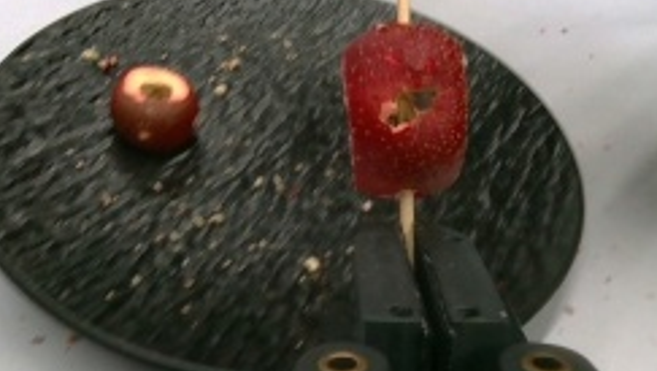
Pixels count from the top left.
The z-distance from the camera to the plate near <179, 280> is 16 cm.
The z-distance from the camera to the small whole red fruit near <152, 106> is 20 cm.
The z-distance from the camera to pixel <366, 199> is 21 cm.
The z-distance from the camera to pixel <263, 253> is 18 cm.
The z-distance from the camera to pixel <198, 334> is 15 cm.
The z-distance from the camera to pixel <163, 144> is 21 cm.
